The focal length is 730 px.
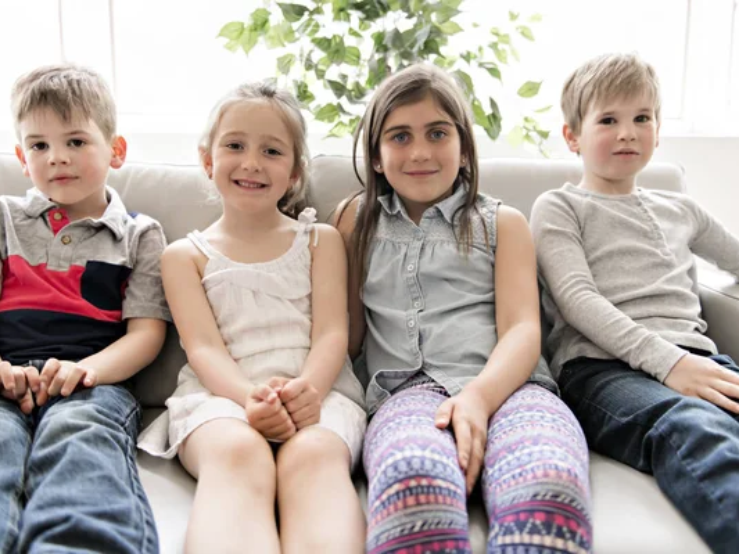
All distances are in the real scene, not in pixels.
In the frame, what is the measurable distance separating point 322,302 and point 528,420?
460mm

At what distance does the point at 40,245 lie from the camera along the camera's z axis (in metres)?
1.39

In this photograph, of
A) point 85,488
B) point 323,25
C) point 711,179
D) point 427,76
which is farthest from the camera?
point 711,179

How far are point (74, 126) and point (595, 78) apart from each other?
104 centimetres

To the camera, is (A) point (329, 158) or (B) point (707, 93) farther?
(B) point (707, 93)

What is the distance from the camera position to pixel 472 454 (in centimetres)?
108

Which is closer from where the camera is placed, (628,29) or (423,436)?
(423,436)

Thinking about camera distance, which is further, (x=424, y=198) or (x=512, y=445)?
(x=424, y=198)

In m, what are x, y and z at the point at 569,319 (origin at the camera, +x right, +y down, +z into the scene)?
(0.38, 0.08, 1.41)

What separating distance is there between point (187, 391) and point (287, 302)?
0.79 feet

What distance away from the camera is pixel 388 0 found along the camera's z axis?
178 centimetres

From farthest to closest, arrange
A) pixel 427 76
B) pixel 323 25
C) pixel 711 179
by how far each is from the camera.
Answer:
pixel 711 179 > pixel 323 25 > pixel 427 76

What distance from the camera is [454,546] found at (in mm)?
902

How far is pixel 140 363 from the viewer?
4.40 feet

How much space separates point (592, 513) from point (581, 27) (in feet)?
6.52

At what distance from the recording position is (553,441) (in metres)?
1.04

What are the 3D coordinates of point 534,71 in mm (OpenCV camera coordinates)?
(573, -715, 2548)

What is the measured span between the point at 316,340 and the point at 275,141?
387 mm

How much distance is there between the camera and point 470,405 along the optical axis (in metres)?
1.16

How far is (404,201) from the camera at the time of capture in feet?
4.92

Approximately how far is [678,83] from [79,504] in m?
2.46

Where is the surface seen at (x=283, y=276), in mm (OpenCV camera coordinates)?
(-162, -1, 1388)

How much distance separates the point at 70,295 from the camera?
1351mm
